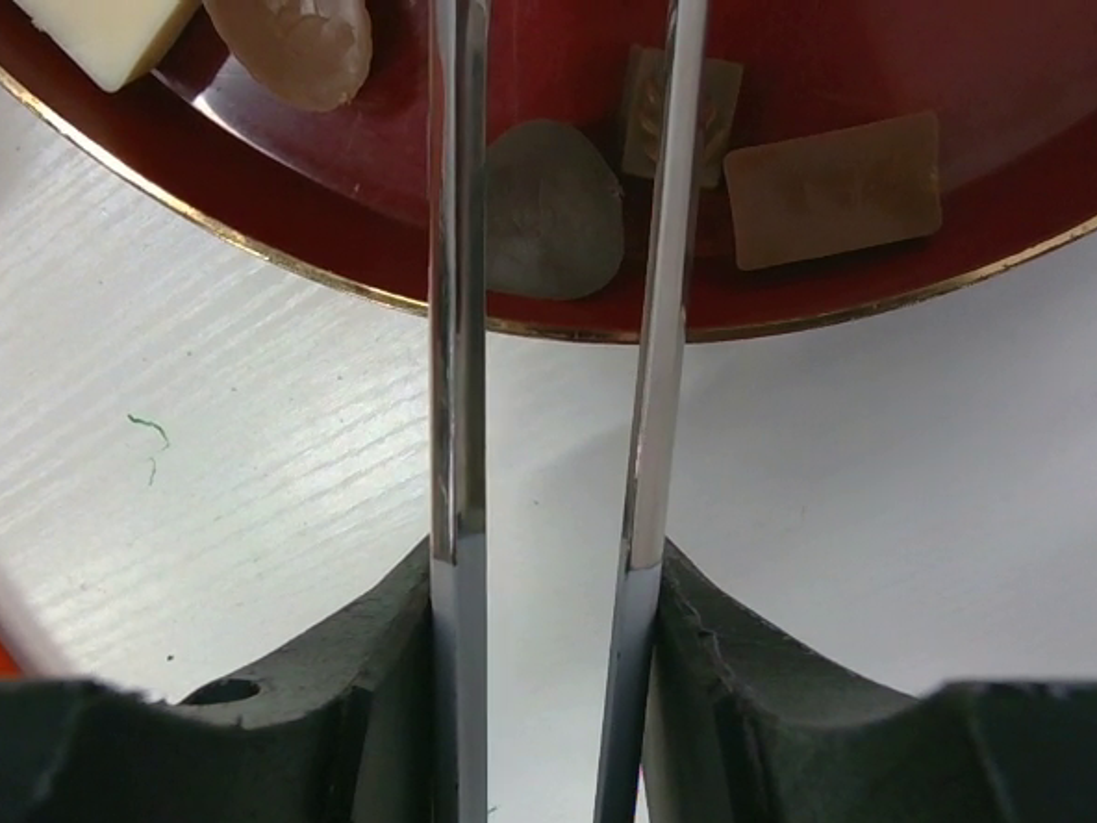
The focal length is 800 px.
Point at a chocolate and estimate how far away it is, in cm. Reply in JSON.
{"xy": [832, 193], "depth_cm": 13.9}
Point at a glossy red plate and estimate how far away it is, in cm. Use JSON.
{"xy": [1096, 97], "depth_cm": 14.4}
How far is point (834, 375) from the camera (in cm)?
17.2
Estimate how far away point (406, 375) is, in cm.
17.7
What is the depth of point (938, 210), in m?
0.140
